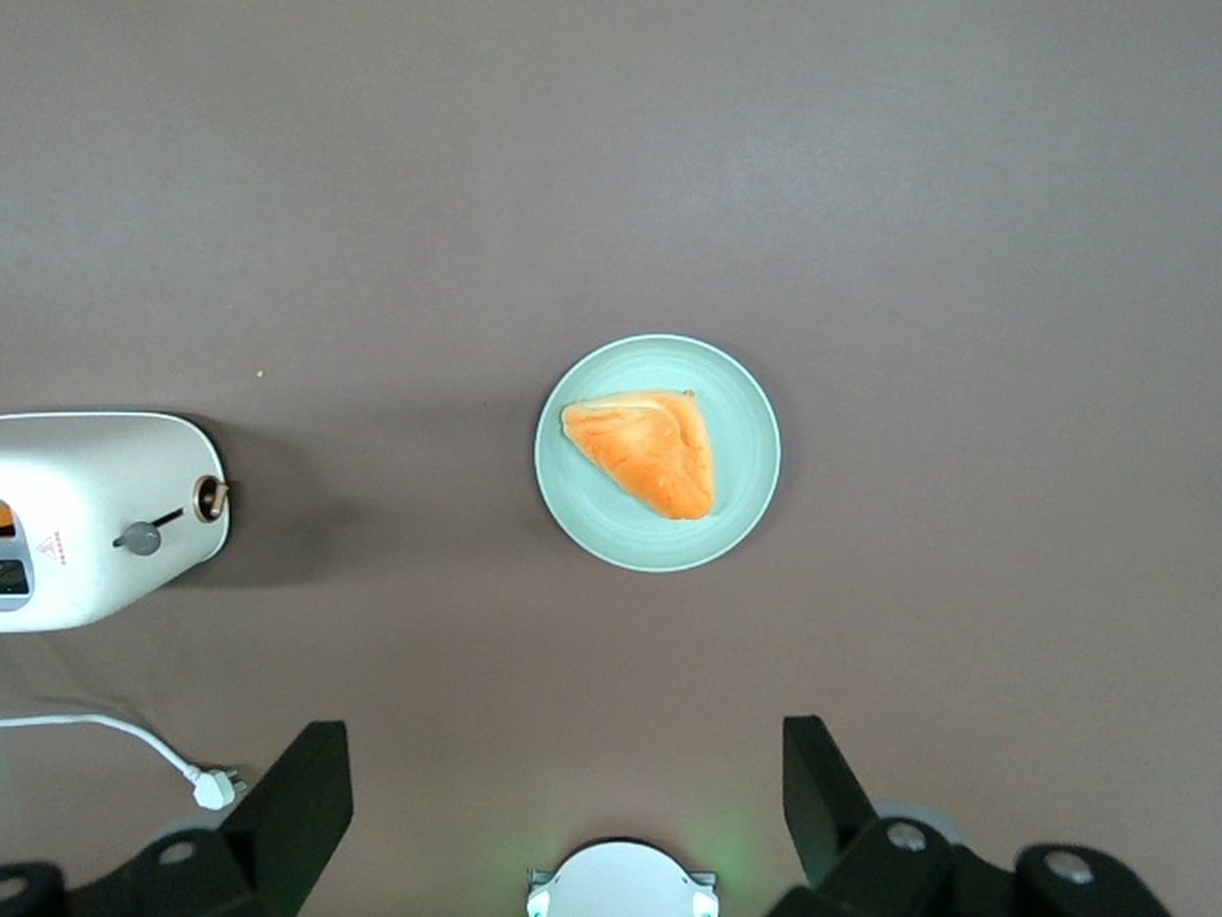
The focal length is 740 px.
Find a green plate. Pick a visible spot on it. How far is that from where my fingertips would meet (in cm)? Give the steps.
Where the fingertips would meet: at (573, 713), depth ≈ 15.5 cm
Green plate: at (600, 516), depth ≈ 63.1 cm
Forward = object depth − fingertip depth = 63.1 − 15.5 = 47.6 cm
Right of the fingertips ≈ -0.7 cm
Down from the fingertips ≈ -0.5 cm
Total distance = √(forward² + right² + down²) = √(47.6² + (-0.7)² + (-0.5)²) = 47.6 cm
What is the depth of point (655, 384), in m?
0.604
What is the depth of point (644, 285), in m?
0.591
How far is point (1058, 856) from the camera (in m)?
0.090
